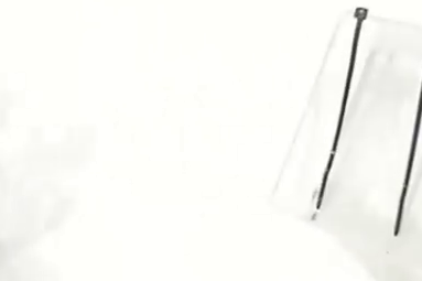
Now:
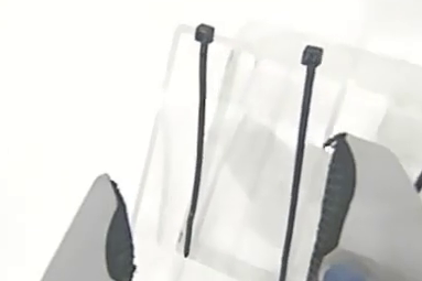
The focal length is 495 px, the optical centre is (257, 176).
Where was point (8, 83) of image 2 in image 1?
[199, 79]
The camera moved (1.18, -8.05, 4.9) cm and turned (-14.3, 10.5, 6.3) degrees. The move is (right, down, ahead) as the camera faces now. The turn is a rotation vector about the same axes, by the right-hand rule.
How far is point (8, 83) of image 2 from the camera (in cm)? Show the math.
In image 1: (199, 79)
Lens distortion: small
Without the rotation = (199, 79) rotated by (14.3, -10.5, -6.3) degrees = (75, -53)
Disparity in y = -53 − 83 = -136 px
Pixels from centre = -53 − 176 = -229 px
Depth = (focal length × move down − pixels from centre × move ahead) / disparity = (495 × (-8.05) − (-229) × 4.9) / (-136) = (-3984.75 − (-1122.1)) / (-136) = -2862.65 / (-136) = 21.0 cm
